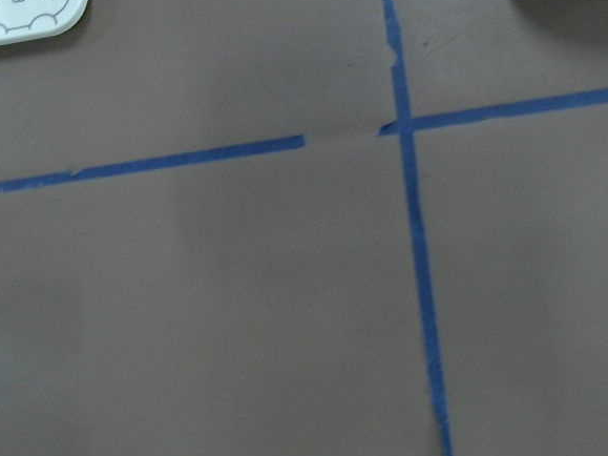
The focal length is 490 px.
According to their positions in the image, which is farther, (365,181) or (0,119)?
(0,119)

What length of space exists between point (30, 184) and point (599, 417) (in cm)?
44.6

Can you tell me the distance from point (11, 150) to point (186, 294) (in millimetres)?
201

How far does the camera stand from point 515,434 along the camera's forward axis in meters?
0.31

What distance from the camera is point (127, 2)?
0.40 m

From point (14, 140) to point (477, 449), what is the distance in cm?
42.6

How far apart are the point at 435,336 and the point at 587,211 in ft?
0.41

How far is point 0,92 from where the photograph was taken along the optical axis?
416 millimetres

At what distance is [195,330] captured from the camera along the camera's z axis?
1.167 feet

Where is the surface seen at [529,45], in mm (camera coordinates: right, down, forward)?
(154, -124, 334)

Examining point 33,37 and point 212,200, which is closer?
point 212,200

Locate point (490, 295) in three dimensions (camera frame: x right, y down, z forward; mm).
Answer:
(122, 44, 319)

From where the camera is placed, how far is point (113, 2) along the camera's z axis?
404 mm

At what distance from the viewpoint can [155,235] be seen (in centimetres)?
37.1

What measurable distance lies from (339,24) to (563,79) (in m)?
0.16

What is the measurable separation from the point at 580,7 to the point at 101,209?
1.231 ft

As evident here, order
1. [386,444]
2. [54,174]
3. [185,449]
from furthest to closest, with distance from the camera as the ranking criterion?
[54,174] > [185,449] > [386,444]

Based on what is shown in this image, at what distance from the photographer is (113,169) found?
0.39 metres

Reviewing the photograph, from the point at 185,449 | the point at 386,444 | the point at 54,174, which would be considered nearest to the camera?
the point at 386,444

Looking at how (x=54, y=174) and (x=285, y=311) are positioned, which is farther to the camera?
(x=54, y=174)

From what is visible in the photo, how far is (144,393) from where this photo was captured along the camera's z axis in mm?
358

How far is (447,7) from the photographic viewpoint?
348 mm

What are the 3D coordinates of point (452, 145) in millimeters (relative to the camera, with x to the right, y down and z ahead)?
(102, -57, 336)
